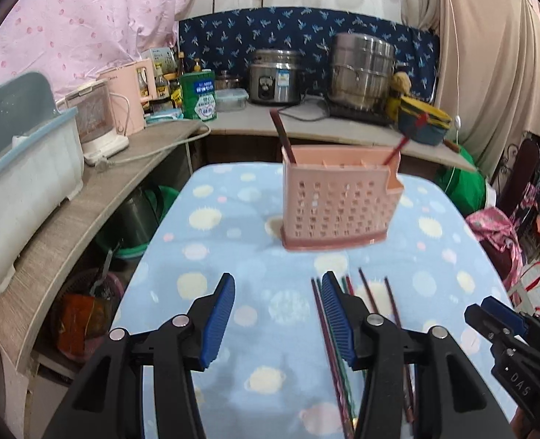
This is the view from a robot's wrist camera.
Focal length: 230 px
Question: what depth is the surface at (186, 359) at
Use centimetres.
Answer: approx. 6.2 cm

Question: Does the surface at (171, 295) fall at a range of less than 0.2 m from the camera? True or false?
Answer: false

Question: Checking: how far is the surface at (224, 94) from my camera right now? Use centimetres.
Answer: approx. 83.4 cm

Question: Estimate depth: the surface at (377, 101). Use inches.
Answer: approx. 29.6 in

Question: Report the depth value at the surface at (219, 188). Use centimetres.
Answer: approx. 48.8 cm

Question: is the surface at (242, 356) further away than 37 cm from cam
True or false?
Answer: false

